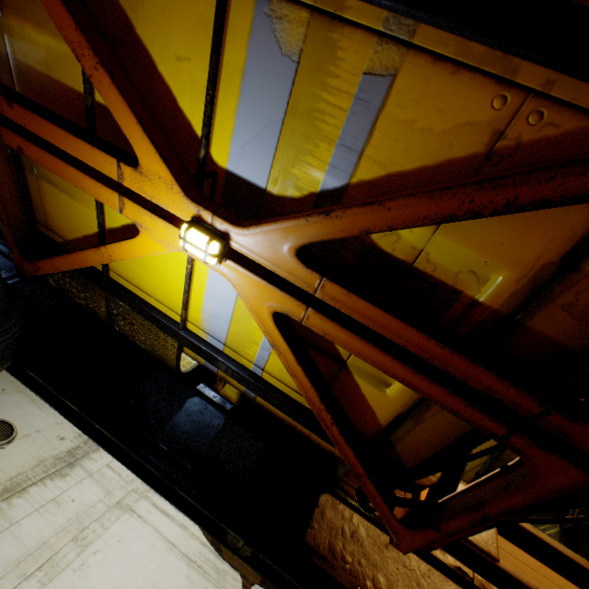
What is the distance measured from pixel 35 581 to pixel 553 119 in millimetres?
7192

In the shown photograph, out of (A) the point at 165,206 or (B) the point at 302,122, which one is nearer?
(B) the point at 302,122

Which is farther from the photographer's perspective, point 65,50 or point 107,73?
point 65,50

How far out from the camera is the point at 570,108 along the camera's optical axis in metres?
0.74

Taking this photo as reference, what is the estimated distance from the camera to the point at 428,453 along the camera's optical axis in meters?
1.47

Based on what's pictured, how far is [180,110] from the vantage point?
1.20 metres

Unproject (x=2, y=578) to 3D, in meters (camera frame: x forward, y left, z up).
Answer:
(4.06, 4.03, -3.92)

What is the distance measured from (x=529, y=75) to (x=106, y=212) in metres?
1.94

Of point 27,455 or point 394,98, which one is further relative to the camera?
point 27,455

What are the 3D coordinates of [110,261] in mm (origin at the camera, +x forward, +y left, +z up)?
(1635, 1019, 181)

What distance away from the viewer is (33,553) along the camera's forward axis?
4473 millimetres

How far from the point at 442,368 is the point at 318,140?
2.99ft

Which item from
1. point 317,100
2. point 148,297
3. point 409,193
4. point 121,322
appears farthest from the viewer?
point 121,322

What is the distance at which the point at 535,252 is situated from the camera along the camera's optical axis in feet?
2.96

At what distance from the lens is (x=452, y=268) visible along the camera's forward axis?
1.03m

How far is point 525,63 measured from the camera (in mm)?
733

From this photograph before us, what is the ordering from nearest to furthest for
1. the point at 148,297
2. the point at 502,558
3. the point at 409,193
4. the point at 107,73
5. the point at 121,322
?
the point at 409,193 → the point at 107,73 → the point at 148,297 → the point at 121,322 → the point at 502,558

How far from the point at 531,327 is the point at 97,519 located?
738 centimetres

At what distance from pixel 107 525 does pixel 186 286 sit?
6.32 m

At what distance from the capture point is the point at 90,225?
1.83 m

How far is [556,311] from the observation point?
0.95 m

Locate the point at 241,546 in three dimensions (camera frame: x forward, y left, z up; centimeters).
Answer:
(205, 37, -175)

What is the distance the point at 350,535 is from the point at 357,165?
7.92 ft
